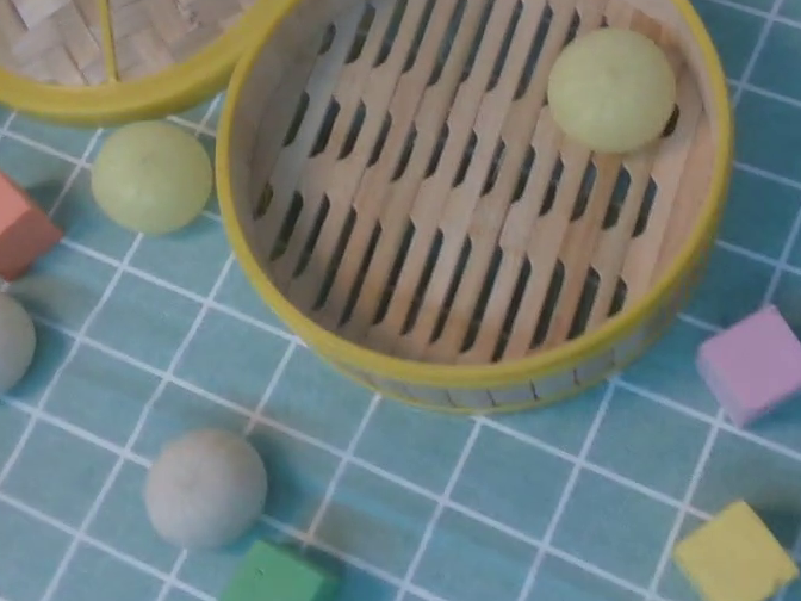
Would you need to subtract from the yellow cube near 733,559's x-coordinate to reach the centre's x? yes
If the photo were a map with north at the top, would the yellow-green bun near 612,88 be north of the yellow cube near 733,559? yes
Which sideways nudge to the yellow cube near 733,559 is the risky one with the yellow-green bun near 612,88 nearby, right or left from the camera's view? left
